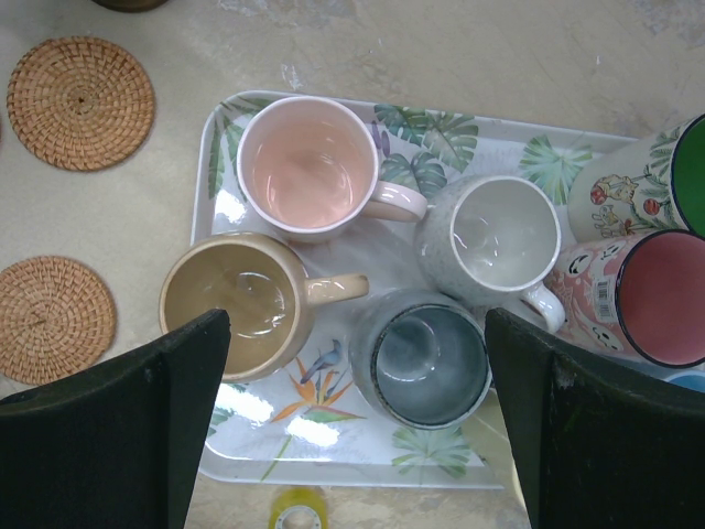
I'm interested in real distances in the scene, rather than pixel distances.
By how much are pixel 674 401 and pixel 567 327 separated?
26.5 centimetres

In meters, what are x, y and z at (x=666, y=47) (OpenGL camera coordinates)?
(0.295, 0.214, -0.411)

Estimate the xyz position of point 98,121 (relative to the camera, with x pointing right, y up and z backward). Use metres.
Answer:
(-0.207, 0.118, -0.339)

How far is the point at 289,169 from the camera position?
338 mm

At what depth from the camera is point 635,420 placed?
6.9 centimetres

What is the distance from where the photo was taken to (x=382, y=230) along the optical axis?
361 millimetres

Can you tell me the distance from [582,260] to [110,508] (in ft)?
0.998

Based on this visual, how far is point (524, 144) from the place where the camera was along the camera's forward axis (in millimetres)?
382

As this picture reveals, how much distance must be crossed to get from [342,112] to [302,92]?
0.109m

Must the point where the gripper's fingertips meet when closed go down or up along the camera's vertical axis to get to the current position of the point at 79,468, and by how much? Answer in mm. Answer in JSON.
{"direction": "down", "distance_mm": 17}

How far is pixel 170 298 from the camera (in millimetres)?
258

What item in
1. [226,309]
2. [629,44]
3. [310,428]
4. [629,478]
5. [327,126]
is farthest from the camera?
[629,44]

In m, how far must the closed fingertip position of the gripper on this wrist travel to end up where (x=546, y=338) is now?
0.062

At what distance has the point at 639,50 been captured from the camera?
407 mm

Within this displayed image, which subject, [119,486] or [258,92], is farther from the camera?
[258,92]

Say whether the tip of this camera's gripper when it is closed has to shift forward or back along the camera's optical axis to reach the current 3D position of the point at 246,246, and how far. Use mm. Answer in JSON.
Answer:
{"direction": "forward", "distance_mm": 113}

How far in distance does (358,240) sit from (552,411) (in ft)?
0.888

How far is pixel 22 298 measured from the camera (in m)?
0.327

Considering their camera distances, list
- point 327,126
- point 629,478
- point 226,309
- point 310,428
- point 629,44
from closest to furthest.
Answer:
point 629,478
point 327,126
point 226,309
point 310,428
point 629,44

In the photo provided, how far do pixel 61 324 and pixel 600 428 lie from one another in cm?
37.2

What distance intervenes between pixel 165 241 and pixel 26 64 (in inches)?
6.78

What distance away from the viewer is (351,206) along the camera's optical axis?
13.65 inches

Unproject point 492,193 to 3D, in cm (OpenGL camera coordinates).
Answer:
(9.5, 5.5, -30.8)

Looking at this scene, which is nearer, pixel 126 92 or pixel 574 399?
pixel 574 399

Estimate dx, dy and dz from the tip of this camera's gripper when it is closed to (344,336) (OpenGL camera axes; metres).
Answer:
(-0.012, -0.038, -0.205)

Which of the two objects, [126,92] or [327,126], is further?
[126,92]

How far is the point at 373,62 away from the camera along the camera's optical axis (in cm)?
37.3
